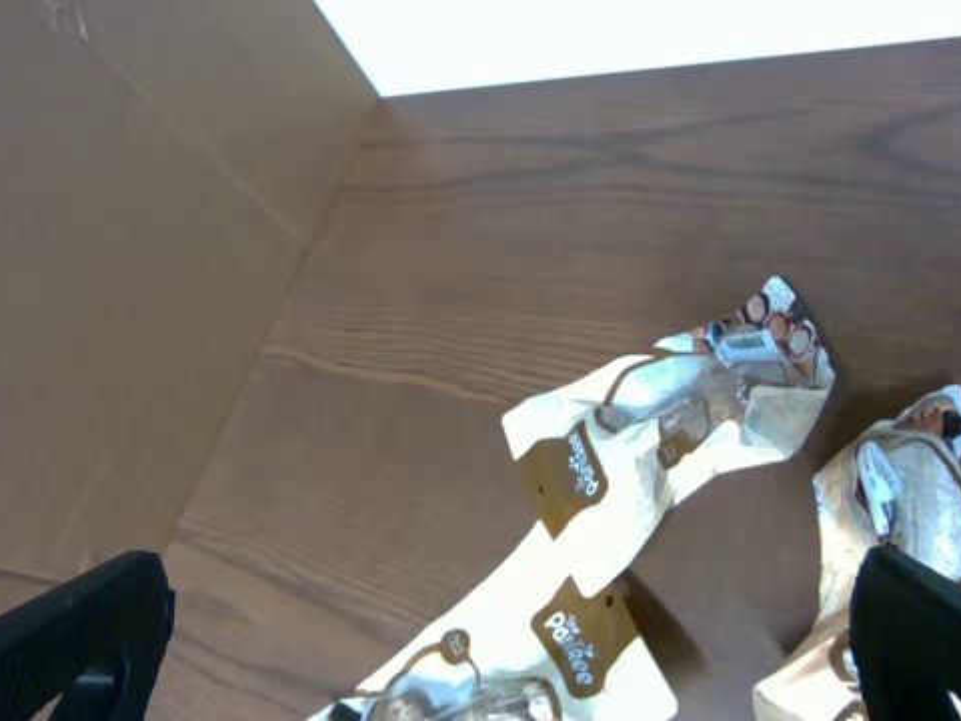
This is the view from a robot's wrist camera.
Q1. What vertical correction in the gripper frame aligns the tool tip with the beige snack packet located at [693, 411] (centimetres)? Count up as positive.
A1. -13.7

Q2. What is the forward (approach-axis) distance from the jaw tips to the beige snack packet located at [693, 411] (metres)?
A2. 0.286

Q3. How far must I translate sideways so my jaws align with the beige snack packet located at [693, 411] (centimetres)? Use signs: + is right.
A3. 13.7

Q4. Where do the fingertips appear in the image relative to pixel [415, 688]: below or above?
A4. above

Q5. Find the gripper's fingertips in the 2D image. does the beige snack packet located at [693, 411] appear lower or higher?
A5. higher

